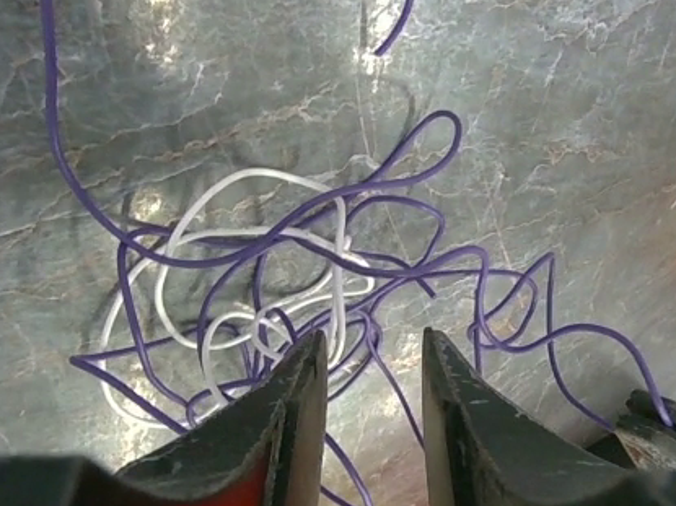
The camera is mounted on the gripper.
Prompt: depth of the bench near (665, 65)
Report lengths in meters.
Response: 0.242

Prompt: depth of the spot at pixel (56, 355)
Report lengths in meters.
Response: 0.169

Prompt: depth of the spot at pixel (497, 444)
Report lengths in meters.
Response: 0.080

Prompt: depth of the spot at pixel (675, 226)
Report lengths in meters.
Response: 0.320

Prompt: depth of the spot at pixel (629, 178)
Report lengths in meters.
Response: 0.271

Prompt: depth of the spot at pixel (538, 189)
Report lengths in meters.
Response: 0.240

